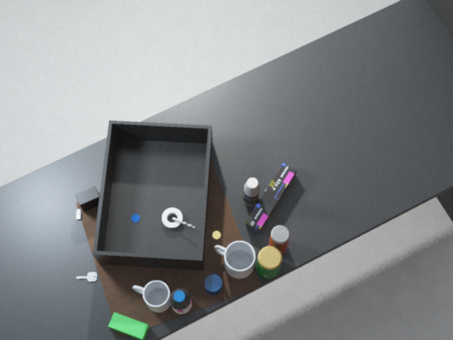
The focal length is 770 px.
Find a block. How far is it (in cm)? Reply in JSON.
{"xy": [129, 326], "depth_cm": 211.6}
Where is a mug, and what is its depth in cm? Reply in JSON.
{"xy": [238, 258], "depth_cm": 220.8}
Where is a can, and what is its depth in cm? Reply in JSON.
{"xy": [269, 262], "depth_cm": 208.6}
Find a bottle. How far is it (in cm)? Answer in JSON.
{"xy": [251, 192], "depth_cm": 216.5}
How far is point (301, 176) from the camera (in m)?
2.30
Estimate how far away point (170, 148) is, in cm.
232.9
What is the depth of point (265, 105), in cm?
238.4
